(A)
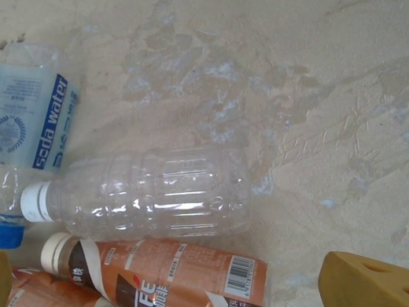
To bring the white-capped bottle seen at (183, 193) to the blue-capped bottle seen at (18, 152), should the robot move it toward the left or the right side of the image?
Left
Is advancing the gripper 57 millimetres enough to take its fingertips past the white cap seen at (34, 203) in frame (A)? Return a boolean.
False
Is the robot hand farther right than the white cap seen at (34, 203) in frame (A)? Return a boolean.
True
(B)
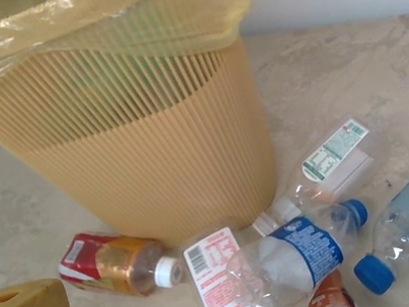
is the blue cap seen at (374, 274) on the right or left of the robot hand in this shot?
Right
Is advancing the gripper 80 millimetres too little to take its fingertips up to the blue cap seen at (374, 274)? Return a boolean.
True
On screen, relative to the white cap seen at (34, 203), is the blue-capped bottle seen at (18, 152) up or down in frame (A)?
Up
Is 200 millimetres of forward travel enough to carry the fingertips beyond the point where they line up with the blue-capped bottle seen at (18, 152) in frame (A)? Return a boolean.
True
